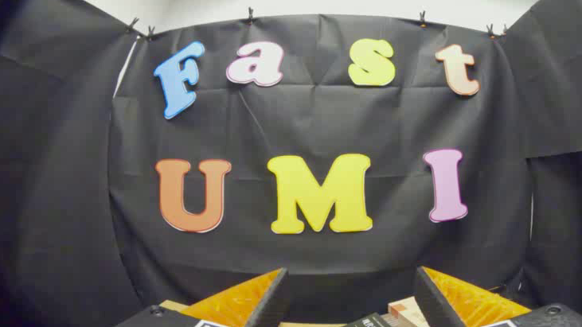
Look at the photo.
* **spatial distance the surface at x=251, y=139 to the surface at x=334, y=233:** 49.3 cm.
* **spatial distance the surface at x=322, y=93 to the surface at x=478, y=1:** 124.4 cm.
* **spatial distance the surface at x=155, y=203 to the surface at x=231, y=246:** 38.9 cm.
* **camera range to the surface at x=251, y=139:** 96.5 cm.
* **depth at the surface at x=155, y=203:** 96.0 cm.
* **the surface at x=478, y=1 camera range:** 91.8 cm.
